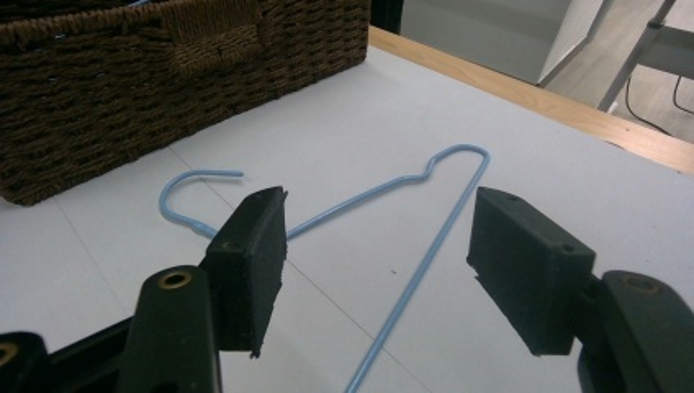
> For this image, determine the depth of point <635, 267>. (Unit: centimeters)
24 cm
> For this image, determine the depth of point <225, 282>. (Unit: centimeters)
7 cm
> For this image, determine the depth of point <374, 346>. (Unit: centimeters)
20 cm
